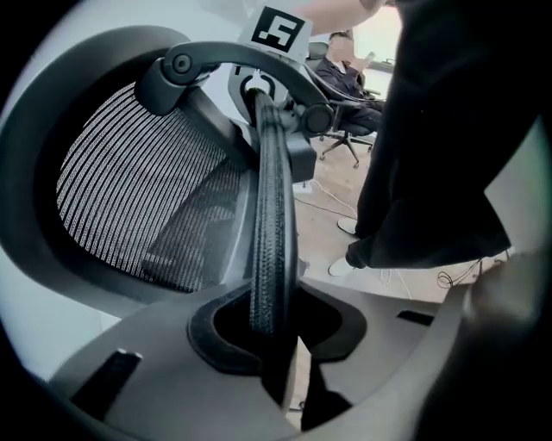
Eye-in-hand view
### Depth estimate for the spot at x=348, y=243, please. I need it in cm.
96.5 cm.

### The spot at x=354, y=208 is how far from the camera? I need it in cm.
107.3 cm.

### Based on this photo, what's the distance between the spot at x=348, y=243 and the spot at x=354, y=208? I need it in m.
0.344 m.

